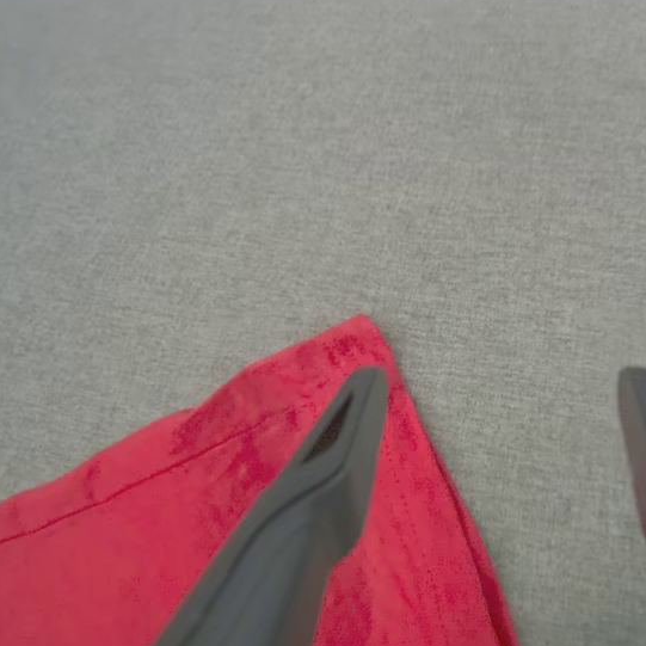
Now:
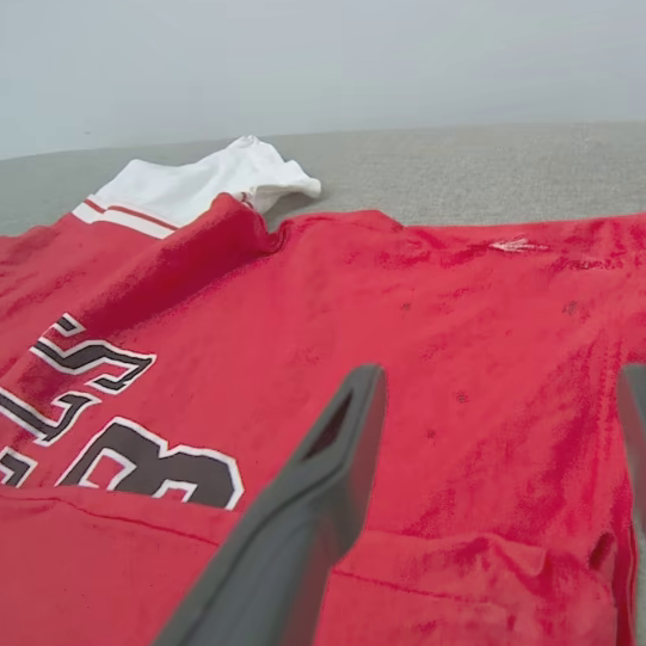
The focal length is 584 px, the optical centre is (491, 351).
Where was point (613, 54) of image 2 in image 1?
out of view
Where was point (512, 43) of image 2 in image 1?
out of view
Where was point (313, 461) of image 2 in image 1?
on the gripper
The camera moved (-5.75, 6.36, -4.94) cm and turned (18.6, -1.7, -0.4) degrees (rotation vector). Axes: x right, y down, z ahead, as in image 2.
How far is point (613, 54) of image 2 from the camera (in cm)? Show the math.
Same point in image 1: out of view, so can't triangulate
Depth by eye ≈ 54.1 cm
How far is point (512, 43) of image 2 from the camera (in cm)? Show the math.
Same point in image 1: out of view, so can't triangulate
Depth by eye ≈ 55.6 cm
